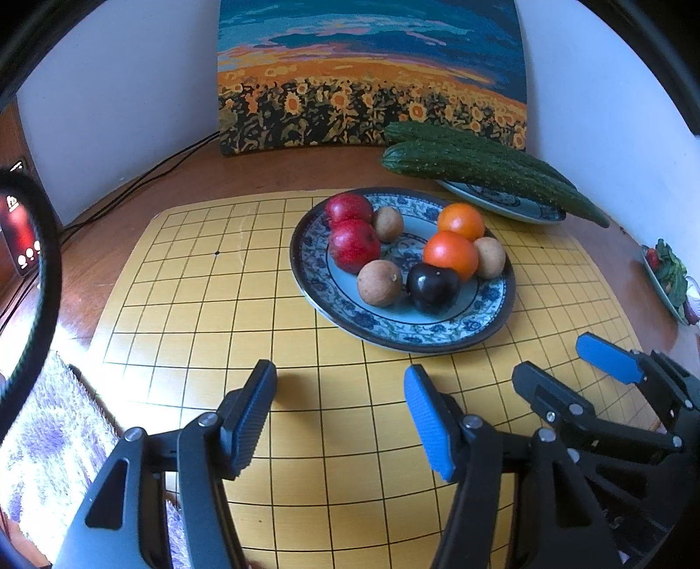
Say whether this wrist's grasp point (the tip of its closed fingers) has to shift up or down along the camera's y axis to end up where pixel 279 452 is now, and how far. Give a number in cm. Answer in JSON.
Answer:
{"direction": "down", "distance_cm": 3.3}

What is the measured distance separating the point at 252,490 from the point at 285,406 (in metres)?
0.044

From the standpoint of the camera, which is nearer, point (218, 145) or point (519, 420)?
point (519, 420)

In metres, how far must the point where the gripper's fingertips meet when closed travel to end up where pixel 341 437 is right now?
0.036

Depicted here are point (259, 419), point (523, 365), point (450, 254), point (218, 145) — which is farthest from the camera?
point (218, 145)

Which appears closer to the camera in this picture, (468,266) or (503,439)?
(503,439)

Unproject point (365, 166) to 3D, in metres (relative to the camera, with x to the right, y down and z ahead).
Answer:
(0.032, -0.152, 0.281)

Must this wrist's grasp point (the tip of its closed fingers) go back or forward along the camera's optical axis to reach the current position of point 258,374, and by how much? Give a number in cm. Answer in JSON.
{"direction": "back", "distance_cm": 3.1}

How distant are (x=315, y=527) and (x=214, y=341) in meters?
0.108

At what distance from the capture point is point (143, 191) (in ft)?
0.886

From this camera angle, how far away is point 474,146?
9.68 inches

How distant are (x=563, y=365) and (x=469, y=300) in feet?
0.274

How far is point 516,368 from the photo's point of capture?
4.49 inches

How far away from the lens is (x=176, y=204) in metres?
0.236

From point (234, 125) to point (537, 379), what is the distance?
408 millimetres

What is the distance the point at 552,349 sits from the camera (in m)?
0.133

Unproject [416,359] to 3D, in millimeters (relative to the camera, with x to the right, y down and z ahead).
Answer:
(40, 32, 132)

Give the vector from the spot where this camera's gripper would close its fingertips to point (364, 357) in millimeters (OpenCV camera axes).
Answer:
(13, -5, 2)

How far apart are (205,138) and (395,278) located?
0.393 m

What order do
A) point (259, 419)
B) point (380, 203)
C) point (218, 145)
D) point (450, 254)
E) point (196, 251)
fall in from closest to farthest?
point (259, 419) < point (450, 254) < point (196, 251) < point (380, 203) < point (218, 145)

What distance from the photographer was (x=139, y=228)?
212 mm

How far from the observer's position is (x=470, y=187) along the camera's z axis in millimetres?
247

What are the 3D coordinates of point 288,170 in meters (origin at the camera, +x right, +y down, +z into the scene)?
(-0.057, -0.143, 0.273)

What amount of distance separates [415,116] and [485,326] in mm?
325

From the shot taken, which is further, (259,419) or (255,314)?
(255,314)

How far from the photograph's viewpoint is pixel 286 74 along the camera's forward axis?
0.257 m

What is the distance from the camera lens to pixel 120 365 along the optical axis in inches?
4.74
